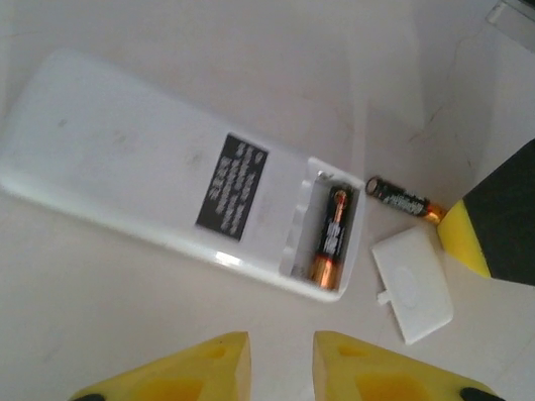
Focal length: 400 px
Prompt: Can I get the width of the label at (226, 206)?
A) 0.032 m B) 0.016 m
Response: B

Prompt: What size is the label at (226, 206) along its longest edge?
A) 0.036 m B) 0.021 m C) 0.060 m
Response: A

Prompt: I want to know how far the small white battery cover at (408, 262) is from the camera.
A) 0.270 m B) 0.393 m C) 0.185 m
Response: C

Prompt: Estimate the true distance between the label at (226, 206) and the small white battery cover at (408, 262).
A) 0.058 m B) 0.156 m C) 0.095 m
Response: C

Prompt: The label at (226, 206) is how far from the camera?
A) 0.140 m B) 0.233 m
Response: A

